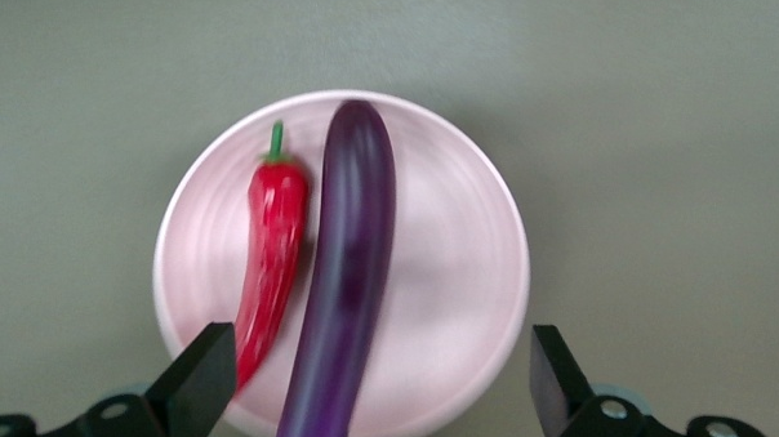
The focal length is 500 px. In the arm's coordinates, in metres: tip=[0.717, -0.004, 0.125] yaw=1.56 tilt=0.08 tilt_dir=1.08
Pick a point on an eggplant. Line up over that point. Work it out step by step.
Eggplant: at (356, 224)
Where the gripper would land: (383, 247)
Offset right in the image: about -0.013 m
Offset up in the image: about 0.013 m
Image right, in the arm's axes = (cos(yaw), sin(yaw)) = (cos(1.56), sin(1.56)) = (0.011, 1.000)
Image up, in the arm's axes = (-sin(yaw), cos(yaw)) = (-1.000, 0.011)
Move = offset right * image right + offset up * image up = -0.013 * (0.011, 1.000) + 0.013 * (-1.000, 0.011) = (-0.013, -0.013) m
Goal = tip + move = (0.717, -0.004) + (-0.013, -0.013) = (0.704, -0.017) m
Length of the move = sqrt((-0.013)^2 + (-0.013)^2) = 0.018 m
Already lined up (within 0.02 m)? 0.018 < 0.02, so yes
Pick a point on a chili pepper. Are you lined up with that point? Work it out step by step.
Chili pepper: at (279, 186)
Where the gripper would land: (383, 247)
Offset right in the image: about -0.053 m
Offset up in the image: about 0.030 m
Image right, in the arm's axes = (cos(yaw), sin(yaw)) = (cos(1.56), sin(1.56)) = (0.011, 1.000)
Image up, in the arm's axes = (-sin(yaw), cos(yaw)) = (-1.000, 0.011)
Move = offset right * image right + offset up * image up = -0.053 * (0.011, 1.000) + 0.030 * (-1.000, 0.011) = (-0.031, -0.053) m
Goal = tip + move = (0.717, -0.004) + (-0.031, -0.053) = (0.686, -0.057) m
Length of the move = sqrt((-0.031)^2 + (-0.053)^2) = 0.061 m
Lined up (within 0.02 m)? 0.061 >= 0.02, so no
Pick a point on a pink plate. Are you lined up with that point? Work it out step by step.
Pink plate: at (452, 320)
Where the gripper would land: (383, 247)
Offset right in the image: about 0.039 m
Offset up in the image: about -0.057 m
Image right, in the arm's axes = (cos(yaw), sin(yaw)) = (cos(1.56), sin(1.56)) = (0.011, 1.000)
Image up, in the arm's axes = (-sin(yaw), cos(yaw)) = (-1.000, 0.011)
Move = offset right * image right + offset up * image up = 0.039 * (0.011, 1.000) + (-0.057) * (-1.000, 0.011) = (0.057, 0.038) m
Goal = tip + move = (0.717, -0.004) + (0.057, 0.038) = (0.774, 0.034) m
Length of the move = sqrt(0.057^2 + 0.038^2) = 0.069 m
Lined up (within 0.02 m)? 0.069 >= 0.02, so no
